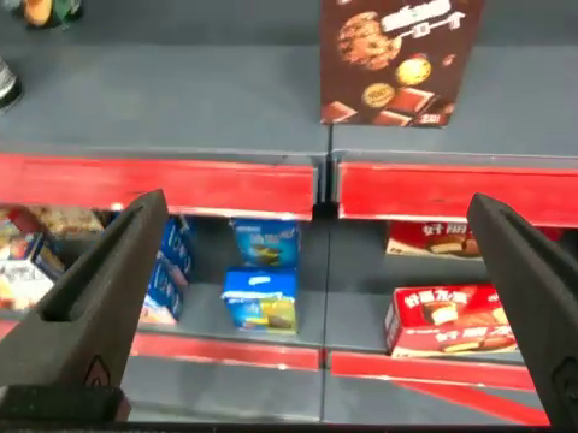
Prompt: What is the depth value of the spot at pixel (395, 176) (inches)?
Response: It's roughly 11.3 inches from the lens.

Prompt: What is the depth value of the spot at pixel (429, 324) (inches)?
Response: It's roughly 20.8 inches from the lens.

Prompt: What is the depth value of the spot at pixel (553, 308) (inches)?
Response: It's roughly 3.3 inches from the lens.

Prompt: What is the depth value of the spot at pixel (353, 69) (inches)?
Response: It's roughly 10.3 inches from the lens.

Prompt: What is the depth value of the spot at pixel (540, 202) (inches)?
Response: It's roughly 11.4 inches from the lens.

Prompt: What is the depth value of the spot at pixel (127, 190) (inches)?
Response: It's roughly 11.8 inches from the lens.

